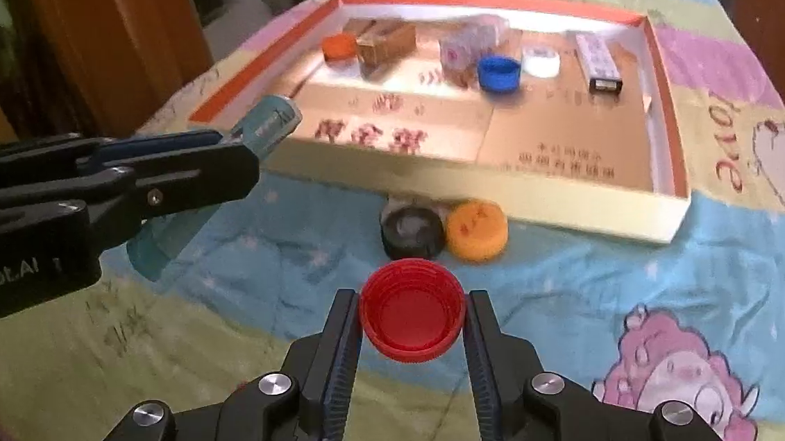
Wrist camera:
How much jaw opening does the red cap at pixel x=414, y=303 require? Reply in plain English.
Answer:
Edge to edge, the red cap at pixel x=414, y=303 spans 2.9 centimeters.
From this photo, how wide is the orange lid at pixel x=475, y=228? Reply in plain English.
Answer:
The estimated width of the orange lid at pixel x=475, y=228 is 2.8 centimeters.
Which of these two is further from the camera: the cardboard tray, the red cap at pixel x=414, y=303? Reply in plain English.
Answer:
Measured from the camera, the farther of the cardboard tray and the red cap at pixel x=414, y=303 is the cardboard tray.
